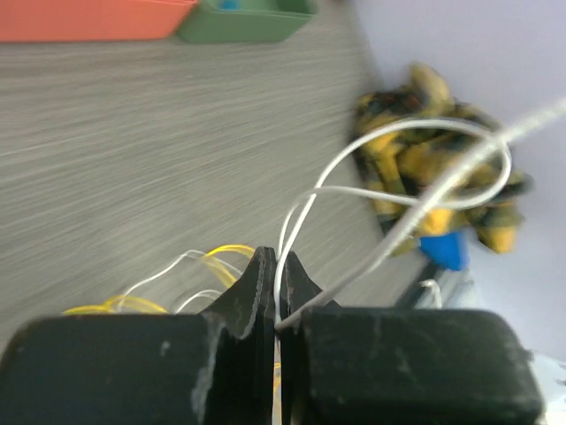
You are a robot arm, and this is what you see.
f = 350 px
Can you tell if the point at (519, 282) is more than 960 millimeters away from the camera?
No

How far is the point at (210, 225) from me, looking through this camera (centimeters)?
~33.2 centimeters

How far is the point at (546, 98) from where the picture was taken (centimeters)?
~53.7 centimeters

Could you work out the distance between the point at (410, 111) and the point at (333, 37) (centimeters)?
~17.5 centimeters

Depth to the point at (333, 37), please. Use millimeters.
~555 millimeters

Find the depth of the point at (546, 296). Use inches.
~25.1 inches

